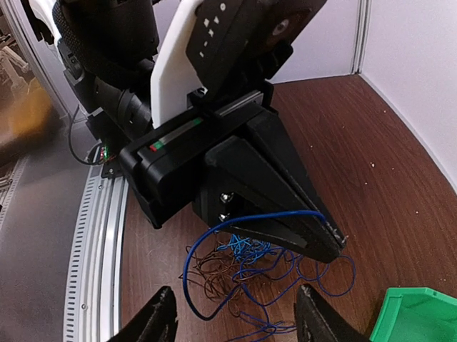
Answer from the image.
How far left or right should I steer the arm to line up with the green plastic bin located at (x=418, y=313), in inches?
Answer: Right 11.5 inches.
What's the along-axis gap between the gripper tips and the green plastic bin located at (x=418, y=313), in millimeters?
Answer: 81 millimeters.
